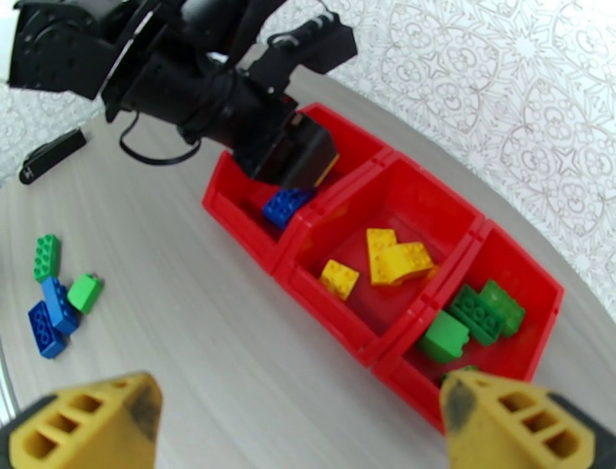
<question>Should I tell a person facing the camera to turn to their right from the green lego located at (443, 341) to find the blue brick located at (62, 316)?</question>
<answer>yes</answer>
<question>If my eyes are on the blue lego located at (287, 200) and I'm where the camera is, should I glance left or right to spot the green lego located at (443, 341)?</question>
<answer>right</answer>
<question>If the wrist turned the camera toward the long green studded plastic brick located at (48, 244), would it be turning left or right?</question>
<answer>left</answer>
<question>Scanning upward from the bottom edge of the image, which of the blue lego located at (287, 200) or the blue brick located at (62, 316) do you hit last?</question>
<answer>the blue lego</answer>
